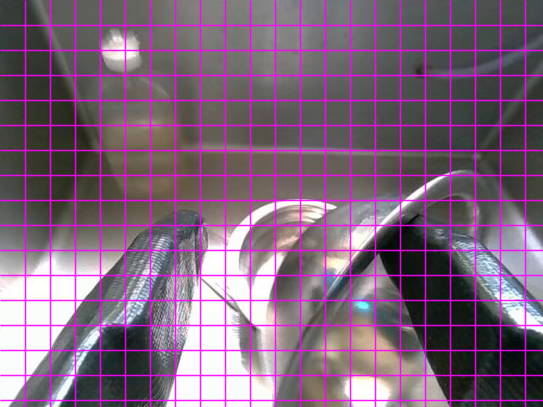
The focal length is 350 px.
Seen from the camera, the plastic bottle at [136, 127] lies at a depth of 12.3 inches.
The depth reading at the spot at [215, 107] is 14.5 inches.
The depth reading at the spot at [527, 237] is 15.2 inches.
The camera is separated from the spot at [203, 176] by 15.3 inches.
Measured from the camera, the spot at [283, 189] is 15.3 inches away.
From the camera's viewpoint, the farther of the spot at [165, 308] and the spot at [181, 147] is the spot at [181, 147].
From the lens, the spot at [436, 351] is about 2.9 inches away.
